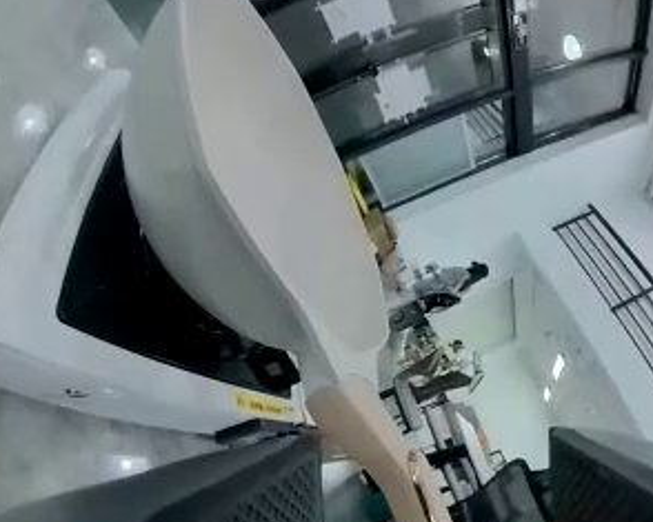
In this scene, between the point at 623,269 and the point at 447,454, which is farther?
the point at 623,269

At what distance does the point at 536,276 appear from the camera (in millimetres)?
3879

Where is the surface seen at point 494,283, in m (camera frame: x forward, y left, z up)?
(4.687, -2.535, -0.345)

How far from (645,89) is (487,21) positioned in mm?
2271

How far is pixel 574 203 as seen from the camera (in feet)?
11.601

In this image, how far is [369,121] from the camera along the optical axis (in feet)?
9.796

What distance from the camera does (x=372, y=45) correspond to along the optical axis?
8.093 feet

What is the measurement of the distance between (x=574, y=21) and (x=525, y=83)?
2.612 ft

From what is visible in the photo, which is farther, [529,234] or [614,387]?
[529,234]

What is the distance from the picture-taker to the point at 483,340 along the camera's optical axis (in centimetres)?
632.9

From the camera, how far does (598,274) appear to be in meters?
3.150

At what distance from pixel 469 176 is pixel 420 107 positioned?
40.93 inches

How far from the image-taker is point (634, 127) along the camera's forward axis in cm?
265.8

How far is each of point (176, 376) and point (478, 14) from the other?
10.412 ft

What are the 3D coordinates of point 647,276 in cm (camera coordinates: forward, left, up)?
(275.4, -371.3, -17.3)

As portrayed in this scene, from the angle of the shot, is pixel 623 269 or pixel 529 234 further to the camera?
pixel 529 234

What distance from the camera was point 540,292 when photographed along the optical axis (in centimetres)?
393.8

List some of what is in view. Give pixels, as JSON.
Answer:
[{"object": "pan", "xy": [263, 223]}]
